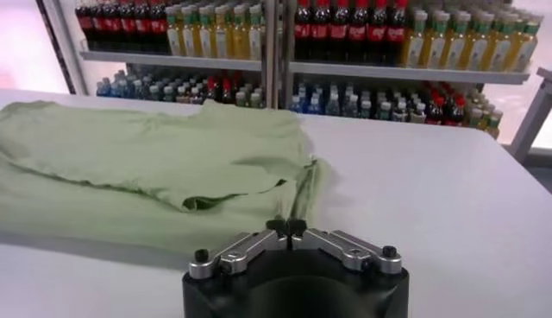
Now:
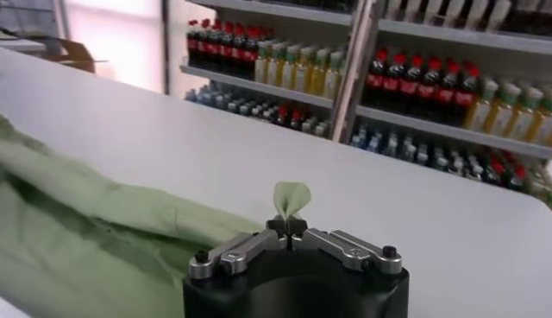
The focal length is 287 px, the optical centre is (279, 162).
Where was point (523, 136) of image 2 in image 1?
[457, 64]
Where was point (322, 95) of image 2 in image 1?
[249, 58]
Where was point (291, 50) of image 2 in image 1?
[204, 11]
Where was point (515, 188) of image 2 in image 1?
[458, 120]
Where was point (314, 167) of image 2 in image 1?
[227, 147]
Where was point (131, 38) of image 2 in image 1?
[17, 28]
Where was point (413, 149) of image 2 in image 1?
[356, 98]
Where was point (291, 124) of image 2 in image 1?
[223, 97]
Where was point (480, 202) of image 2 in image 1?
[425, 147]
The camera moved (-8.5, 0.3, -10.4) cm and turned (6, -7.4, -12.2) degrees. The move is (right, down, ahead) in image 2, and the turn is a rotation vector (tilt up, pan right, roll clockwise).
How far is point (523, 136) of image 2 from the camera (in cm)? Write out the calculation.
Match in image 1: (457, 64)
Lens distortion: small
Corrected for the turn = (457, 64) rotated by (-6, 7.4, 12.2) degrees = (523, 135)
Parallax in y = 135 - 136 = -1 px, too small to triangulate
Depth ~ 109.0 cm
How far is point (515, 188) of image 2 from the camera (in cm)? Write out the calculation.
Match in image 1: (458, 120)
Lens distortion: small
Corrected for the turn = (458, 120) rotated by (-6, 7.4, 12.2) degrees = (516, 194)
Parallax in y = 194 - 188 = 6 px, too small to triangulate
Depth ~ 114.9 cm
